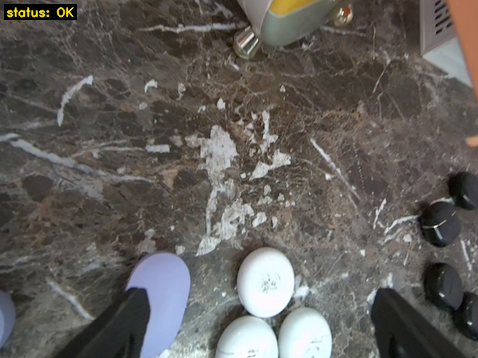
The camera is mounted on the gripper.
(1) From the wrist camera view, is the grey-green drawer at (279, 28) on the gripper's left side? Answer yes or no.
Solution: no
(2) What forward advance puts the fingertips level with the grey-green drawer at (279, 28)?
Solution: about 146 millimetres
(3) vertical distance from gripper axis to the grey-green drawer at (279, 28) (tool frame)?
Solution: up by 77 millimetres
